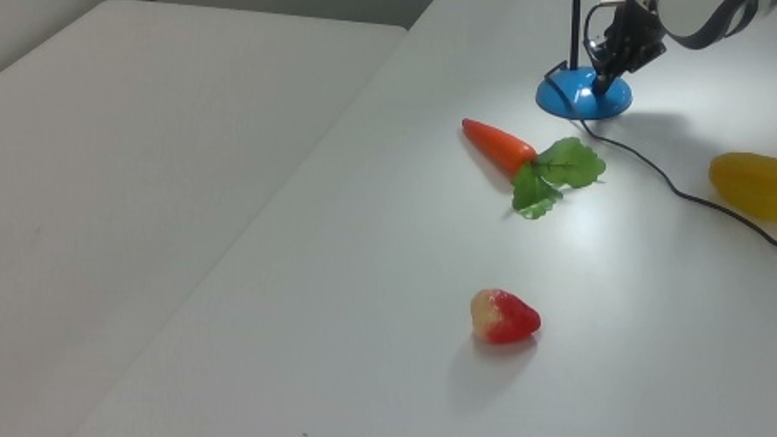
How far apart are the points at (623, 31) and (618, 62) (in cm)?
6.2
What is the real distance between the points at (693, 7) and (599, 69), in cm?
28.1
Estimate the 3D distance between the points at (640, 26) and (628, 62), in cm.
8.8
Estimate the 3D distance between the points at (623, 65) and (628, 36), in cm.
7.8
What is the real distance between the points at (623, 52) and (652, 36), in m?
0.051
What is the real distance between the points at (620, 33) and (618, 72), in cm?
9.0
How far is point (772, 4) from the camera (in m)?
1.194
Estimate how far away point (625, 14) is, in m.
1.333
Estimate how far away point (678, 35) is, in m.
1.167
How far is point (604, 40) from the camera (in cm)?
137.3
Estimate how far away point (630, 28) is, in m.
1.336
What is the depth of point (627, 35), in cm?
134.6
